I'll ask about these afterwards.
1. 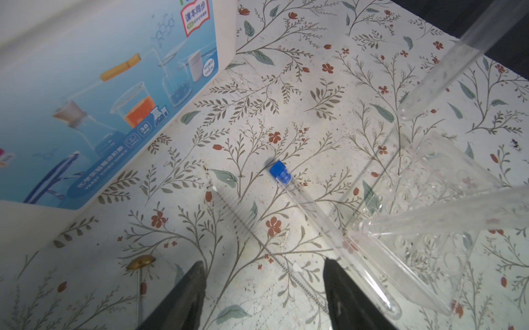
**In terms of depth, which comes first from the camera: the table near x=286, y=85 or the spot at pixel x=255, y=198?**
The spot at pixel x=255, y=198 is nearer the lens.

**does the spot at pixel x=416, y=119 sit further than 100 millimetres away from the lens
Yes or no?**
Yes.

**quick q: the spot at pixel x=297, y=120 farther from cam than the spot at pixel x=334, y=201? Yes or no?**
Yes.

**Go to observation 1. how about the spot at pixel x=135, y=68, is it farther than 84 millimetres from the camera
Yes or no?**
Yes.

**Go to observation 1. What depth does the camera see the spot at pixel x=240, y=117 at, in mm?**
Its depth is about 215 millimetres.

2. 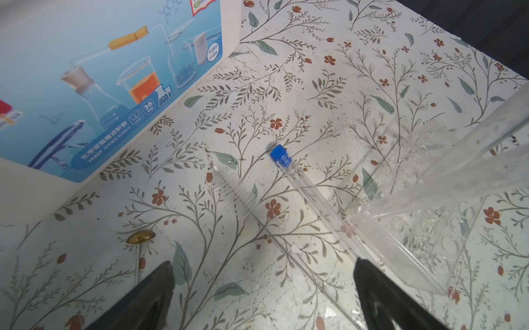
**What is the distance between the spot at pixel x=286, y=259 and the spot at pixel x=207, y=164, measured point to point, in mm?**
Best guess: 113 millimetres.

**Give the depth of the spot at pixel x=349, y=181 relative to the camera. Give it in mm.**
That's 197 millimetres.

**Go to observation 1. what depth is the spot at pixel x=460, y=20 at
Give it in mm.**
It's about 336 millimetres away.

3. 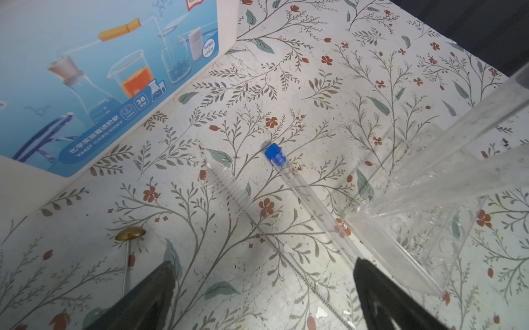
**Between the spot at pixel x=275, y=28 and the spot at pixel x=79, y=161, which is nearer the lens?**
the spot at pixel x=79, y=161

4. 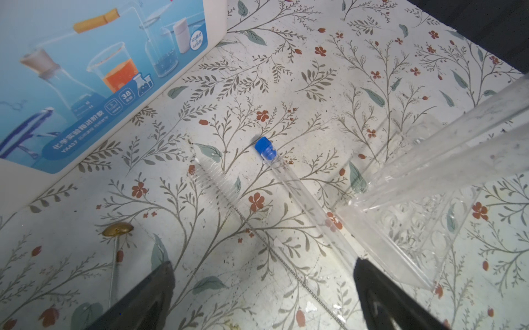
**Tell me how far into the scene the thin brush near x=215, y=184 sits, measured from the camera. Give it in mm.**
176 millimetres.

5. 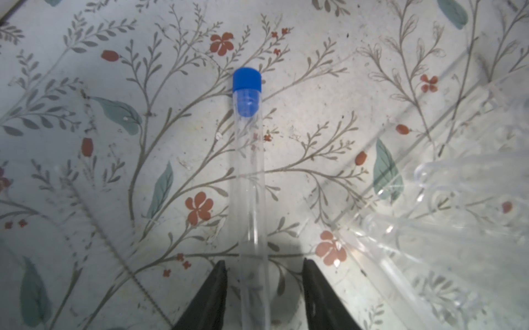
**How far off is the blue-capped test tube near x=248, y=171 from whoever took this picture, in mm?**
Approximately 103 millimetres.

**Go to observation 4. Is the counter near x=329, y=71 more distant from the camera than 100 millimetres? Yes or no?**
Yes.

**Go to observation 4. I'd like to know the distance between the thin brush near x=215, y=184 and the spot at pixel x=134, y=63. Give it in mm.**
Straight line: 114 millimetres.

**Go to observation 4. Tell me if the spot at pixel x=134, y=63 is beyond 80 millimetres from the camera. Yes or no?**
Yes.

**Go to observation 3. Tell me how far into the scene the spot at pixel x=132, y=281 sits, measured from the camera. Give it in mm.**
Around 145 millimetres.

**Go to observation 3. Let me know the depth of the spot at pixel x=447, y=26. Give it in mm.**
That's 353 millimetres.

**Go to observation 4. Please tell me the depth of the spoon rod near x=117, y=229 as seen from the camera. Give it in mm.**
148 millimetres or so.

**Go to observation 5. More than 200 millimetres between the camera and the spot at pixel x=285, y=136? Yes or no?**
No.

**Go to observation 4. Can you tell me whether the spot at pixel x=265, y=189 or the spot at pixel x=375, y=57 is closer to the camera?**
The spot at pixel x=265, y=189, I think.

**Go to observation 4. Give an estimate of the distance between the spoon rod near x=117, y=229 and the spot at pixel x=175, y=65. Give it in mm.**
That's roughly 150 millimetres.

